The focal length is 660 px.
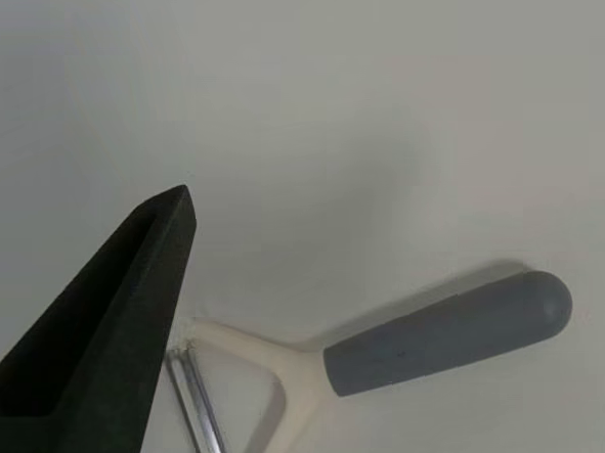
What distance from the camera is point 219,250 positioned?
0.823 feet

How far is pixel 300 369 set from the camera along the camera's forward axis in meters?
0.24

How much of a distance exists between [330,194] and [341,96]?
3.6 centimetres

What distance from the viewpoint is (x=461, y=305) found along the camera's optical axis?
0.21m

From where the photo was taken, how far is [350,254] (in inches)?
9.48

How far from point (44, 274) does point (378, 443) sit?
0.14m

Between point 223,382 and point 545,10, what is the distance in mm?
180

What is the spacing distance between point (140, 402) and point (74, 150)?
185 mm

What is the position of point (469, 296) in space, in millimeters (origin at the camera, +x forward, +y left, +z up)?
(216, -56, -23)

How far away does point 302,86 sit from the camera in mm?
246

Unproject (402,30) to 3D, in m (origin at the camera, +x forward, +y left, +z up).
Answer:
(0.239, -0.037, 0.072)

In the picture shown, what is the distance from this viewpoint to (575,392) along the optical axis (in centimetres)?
22.3

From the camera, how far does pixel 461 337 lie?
0.21 meters

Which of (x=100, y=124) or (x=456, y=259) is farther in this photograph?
(x=100, y=124)

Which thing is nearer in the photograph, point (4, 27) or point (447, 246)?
point (447, 246)

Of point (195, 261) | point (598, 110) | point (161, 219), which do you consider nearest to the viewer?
point (161, 219)

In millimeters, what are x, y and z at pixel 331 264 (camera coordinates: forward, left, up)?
(242, -11, -14)

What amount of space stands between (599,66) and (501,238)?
0.234ft

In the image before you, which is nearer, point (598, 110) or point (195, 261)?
point (598, 110)

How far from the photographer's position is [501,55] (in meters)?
0.23

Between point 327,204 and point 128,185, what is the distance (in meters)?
0.07

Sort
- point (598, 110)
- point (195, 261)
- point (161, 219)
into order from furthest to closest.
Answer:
point (195, 261) > point (598, 110) > point (161, 219)

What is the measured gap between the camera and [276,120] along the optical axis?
248mm
